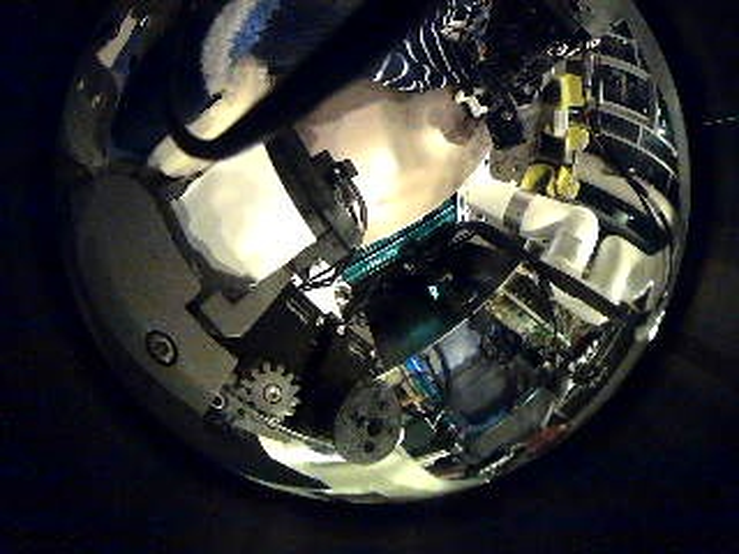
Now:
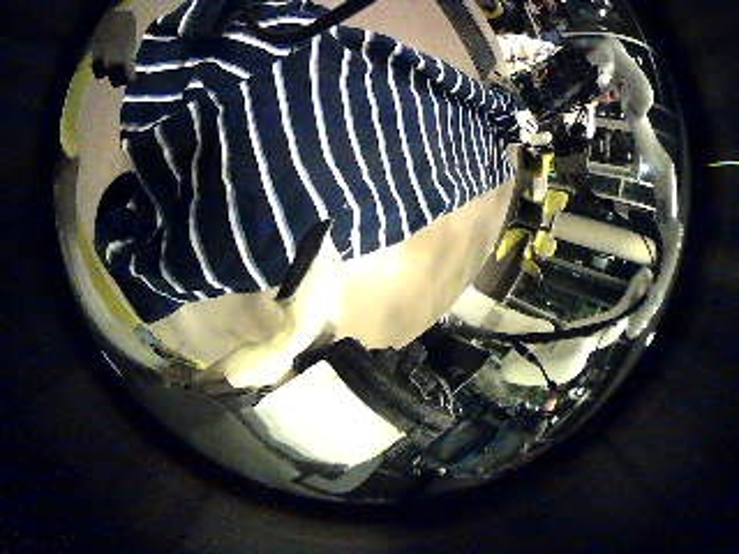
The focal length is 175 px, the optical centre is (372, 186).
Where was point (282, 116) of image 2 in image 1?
out of view
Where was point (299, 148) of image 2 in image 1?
out of view
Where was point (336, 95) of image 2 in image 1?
out of view
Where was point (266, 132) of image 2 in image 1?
moved
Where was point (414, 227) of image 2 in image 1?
moved
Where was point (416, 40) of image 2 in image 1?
out of view
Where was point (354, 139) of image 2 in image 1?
out of view
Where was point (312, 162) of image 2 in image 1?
out of view
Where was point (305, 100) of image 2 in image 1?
out of view
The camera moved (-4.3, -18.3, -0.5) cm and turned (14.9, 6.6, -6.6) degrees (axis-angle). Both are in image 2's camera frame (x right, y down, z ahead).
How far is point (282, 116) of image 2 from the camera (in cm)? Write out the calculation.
Match in image 1: out of view, so can't triangulate
Depth ≈ 12.4 cm
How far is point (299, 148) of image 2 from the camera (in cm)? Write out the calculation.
Match in image 1: out of view, so can't triangulate
Depth ≈ 13.3 cm
